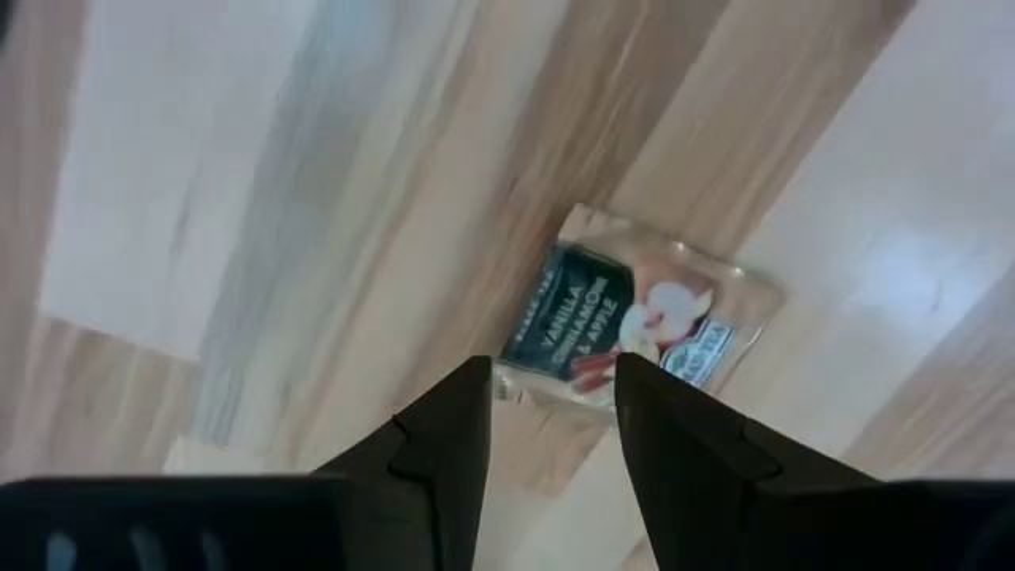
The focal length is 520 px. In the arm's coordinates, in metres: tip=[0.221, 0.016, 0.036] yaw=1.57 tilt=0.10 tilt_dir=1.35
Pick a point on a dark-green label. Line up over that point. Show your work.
Dark-green label: at (579, 311)
Where the gripper would land: (530, 300)
Error right in the image ≈ 0.014 m
Error up in the image ≈ -0.004 m
Image right, in the arm's axes = (cos(yaw), sin(yaw)) = (cos(1.57), sin(1.57)) = (0.001, 1.000)
Image up, in the arm's axes = (-sin(yaw), cos(yaw)) = (-1.000, 0.001)
Move = error right × image right + error up × image up = 0.014 × (0.001, 1.000) + (-0.004) × (-1.000, 0.001) = (0.004, 0.014) m
Goal = tip + move = (0.221, 0.016) + (0.004, 0.014) = (0.225, 0.030) m
Distance to move = √(0.004² + 0.014²) = 0.015 m
Already lined up (within 0.02 m)? 0.015 < 0.02, so yes
